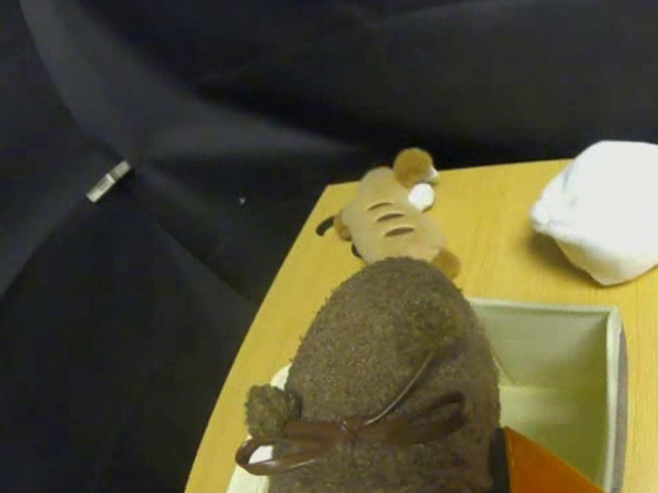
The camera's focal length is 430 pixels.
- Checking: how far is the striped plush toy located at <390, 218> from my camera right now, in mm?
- Maybe 517mm.
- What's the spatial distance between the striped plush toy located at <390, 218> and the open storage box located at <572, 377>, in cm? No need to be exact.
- It comes to 31cm.
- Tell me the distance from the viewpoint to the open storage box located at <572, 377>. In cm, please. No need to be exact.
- It's about 27cm away.
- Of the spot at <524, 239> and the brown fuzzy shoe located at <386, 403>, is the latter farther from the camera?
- no
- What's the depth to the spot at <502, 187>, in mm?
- Depth: 537mm.
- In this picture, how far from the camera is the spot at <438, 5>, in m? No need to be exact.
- Somewhere near 0.47m.
